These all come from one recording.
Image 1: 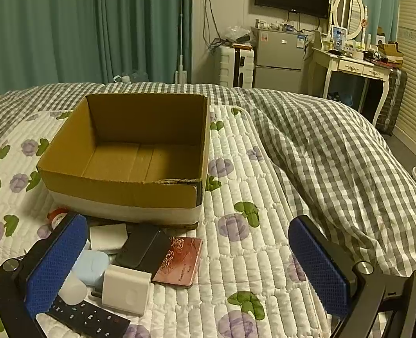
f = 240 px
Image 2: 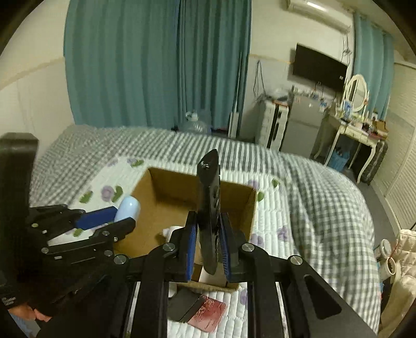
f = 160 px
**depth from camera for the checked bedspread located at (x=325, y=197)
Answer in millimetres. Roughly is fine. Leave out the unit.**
318

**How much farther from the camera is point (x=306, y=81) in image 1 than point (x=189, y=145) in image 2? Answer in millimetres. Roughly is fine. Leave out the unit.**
1478

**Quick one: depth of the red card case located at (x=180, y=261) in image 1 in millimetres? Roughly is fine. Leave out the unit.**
290

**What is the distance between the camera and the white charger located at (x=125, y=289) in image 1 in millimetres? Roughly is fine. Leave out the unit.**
226

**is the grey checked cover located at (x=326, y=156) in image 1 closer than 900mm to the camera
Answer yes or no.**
Yes

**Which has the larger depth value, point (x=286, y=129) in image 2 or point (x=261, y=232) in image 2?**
point (x=286, y=129) in image 2

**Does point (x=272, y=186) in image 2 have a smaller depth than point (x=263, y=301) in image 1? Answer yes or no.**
No

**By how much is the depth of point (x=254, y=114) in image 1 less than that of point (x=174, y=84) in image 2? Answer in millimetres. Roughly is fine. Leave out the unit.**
1379

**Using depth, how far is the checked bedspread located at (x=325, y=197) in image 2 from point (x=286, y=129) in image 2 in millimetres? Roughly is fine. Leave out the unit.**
1490

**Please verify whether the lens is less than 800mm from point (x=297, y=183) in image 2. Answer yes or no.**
Yes

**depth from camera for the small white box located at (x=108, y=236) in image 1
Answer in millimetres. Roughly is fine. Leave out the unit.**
298

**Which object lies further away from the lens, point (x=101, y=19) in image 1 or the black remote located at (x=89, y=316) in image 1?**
point (x=101, y=19) in image 1

